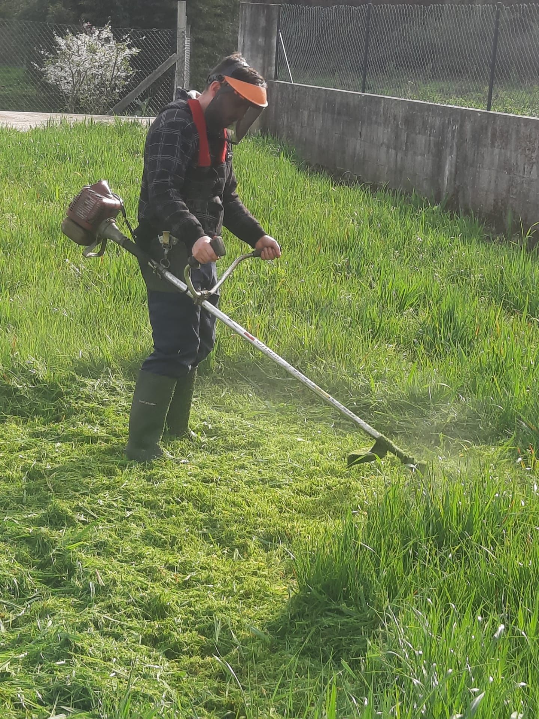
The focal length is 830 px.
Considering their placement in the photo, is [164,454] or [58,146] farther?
[58,146]

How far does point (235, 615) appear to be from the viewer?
8.82 feet

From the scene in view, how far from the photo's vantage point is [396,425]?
4145 mm

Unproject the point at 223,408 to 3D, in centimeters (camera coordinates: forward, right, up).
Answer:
(440, -24, -26)

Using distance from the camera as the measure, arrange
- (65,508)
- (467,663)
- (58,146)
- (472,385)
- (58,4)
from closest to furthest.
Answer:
(467,663) < (65,508) < (472,385) < (58,146) < (58,4)

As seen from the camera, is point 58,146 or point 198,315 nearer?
point 198,315

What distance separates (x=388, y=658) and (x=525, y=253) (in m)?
4.66

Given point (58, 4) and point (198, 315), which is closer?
point (198, 315)

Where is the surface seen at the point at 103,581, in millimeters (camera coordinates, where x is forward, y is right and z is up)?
(2803, -558, -747)

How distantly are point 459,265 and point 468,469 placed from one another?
313cm

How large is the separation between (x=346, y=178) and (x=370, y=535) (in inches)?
316

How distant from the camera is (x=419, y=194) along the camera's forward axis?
8.61m

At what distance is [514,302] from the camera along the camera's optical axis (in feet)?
18.0

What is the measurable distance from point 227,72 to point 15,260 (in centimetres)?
300

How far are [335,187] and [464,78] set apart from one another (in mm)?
2714

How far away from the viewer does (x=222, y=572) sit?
2.93 meters

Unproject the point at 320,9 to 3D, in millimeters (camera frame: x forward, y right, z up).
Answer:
(11578, 711, 4864)

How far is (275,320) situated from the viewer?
5082 millimetres

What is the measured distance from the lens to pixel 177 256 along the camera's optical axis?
3514 mm

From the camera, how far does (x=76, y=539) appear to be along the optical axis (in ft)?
10.0

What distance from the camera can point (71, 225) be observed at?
11.6ft

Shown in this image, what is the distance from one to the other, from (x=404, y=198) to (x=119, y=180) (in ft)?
9.23

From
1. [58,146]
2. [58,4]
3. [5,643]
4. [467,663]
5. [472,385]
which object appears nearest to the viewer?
[467,663]
